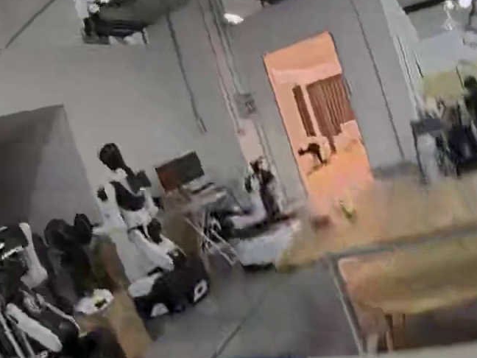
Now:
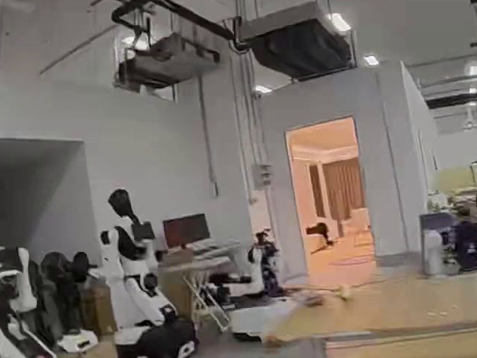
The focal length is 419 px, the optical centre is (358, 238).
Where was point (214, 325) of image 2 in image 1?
[223, 260]
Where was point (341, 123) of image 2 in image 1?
[319, 40]
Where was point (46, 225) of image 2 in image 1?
[42, 193]
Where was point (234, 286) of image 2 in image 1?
[237, 219]
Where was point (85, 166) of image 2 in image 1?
[69, 127]
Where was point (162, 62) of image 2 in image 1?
[127, 10]
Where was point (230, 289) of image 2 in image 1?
[233, 222]
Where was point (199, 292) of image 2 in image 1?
[203, 231]
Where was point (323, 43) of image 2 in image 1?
out of view
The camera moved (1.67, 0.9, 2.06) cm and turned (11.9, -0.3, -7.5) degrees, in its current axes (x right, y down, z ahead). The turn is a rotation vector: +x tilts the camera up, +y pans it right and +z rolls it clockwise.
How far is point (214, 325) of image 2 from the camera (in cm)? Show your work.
In image 1: (223, 260)
Lens distortion: too large to triangulate
Depth ~ 433.1 cm
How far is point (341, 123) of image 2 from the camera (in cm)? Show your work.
In image 1: (319, 40)
Lens distortion: too large to triangulate
Depth ~ 629.8 cm
